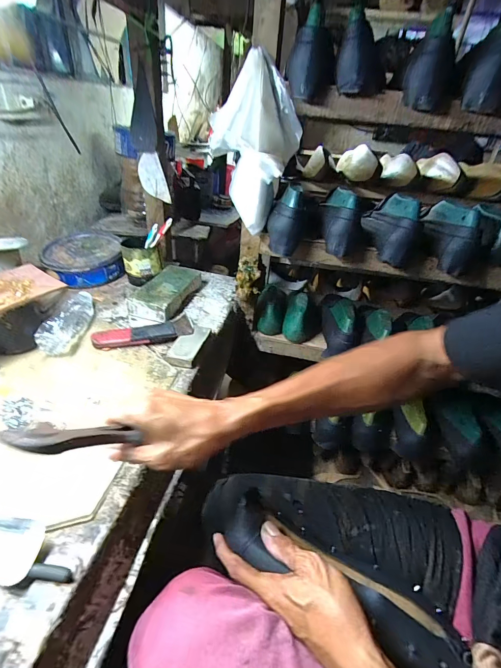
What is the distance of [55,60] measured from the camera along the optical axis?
1081 mm

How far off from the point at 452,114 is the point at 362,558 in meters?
0.63

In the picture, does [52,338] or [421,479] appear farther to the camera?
[421,479]

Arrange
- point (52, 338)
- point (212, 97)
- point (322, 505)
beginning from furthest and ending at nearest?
1. point (212, 97)
2. point (52, 338)
3. point (322, 505)

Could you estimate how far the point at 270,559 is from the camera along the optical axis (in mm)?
351

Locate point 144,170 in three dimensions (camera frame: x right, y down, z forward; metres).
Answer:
(-0.254, -0.391, 0.772)

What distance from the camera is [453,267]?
584 millimetres

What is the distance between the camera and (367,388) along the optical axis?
1.183 ft

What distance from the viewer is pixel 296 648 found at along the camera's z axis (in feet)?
0.92

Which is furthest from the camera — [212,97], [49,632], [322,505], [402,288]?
[212,97]

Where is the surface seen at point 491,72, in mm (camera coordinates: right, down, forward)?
(333, -362, 446)

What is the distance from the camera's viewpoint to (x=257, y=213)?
2.062 feet

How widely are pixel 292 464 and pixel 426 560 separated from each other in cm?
67.4

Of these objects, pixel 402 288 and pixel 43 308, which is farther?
pixel 402 288

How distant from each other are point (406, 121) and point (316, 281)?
73.5 centimetres

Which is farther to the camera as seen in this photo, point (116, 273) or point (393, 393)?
point (116, 273)

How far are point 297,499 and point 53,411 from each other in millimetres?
362

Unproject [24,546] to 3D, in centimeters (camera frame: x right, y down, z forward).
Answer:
(-21.8, 20.5, 31.2)

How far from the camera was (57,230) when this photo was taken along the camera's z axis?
990mm

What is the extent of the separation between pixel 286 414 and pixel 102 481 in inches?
9.32

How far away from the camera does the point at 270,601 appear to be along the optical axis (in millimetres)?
319

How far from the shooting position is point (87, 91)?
39.15 inches

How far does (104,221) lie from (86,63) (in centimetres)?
54.0
